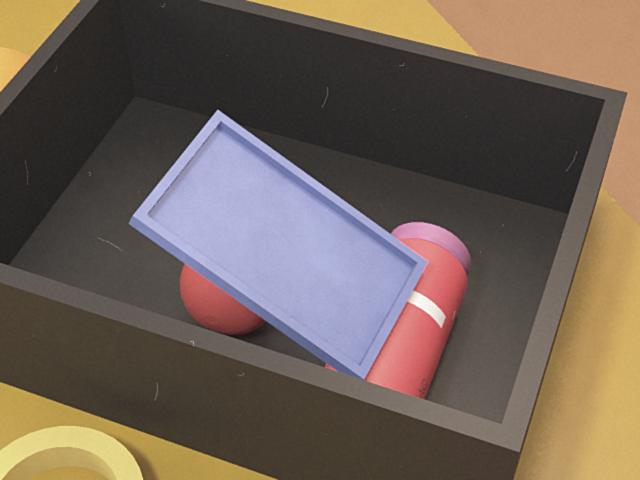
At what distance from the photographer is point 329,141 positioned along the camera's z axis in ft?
2.857

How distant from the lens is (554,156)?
31.31 inches

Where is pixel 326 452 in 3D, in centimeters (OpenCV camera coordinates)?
(0.4, 12.4, 63.7)

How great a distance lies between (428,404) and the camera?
0.581 meters

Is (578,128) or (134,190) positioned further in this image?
(134,190)

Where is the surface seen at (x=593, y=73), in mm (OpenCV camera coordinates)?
(534, -325, 2129)

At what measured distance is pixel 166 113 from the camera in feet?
2.966

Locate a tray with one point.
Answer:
[282, 245]

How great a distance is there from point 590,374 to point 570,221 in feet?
0.418

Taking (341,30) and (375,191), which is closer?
(341,30)

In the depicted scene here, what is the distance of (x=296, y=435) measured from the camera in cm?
63.6

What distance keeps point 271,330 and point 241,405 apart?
0.422 ft

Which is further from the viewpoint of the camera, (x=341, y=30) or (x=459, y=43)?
(x=459, y=43)

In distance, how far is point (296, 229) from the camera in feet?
2.232

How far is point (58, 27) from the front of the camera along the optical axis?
2.596ft

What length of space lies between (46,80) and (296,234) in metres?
0.231

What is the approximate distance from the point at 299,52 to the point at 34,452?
346 mm

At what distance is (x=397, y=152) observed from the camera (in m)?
0.851
